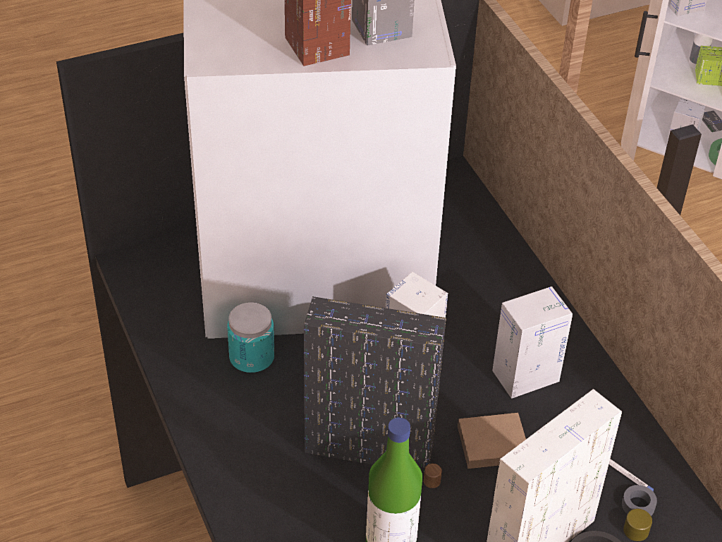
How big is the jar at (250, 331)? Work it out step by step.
Actual size ≈ 11.7 cm
Opposite edges: (249, 302), (252, 371)
Size in the image = √((252 − 249)² + (371 − 302)²) = 69 px
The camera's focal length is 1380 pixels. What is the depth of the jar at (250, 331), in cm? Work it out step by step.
Distance from the camera = focal length × actual size ÷ size in the image = 1380 × 11.7 ÷ 69 = 234.0 cm
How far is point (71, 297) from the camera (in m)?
3.413
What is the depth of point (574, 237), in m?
2.377
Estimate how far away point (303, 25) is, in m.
1.951
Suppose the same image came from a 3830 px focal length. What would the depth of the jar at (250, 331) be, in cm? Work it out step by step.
Distance from the camera = focal length × actual size ÷ size in the image = 3830 × 11.7 ÷ 69 = 649.4 cm
